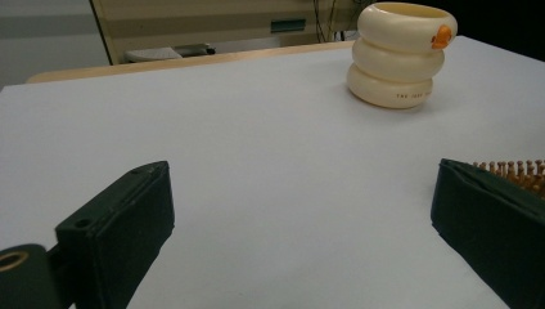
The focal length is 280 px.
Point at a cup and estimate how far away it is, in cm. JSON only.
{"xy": [408, 31], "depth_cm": 27.2}
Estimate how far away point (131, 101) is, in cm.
31.6
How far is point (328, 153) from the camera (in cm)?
25.6
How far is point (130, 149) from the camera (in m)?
0.247
